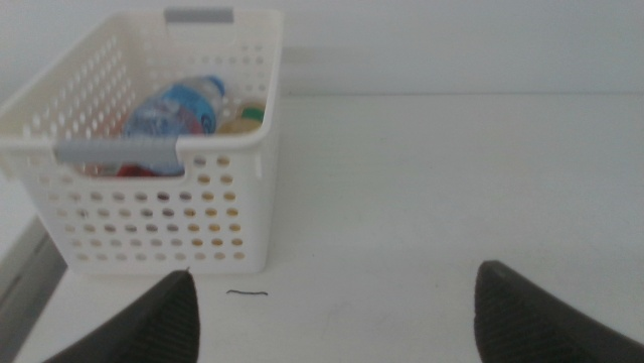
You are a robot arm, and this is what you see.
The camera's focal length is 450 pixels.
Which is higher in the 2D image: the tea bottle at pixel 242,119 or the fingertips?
the tea bottle at pixel 242,119
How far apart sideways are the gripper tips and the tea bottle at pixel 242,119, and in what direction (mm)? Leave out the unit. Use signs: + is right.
-85
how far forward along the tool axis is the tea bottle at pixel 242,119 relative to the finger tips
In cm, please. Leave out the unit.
36.0
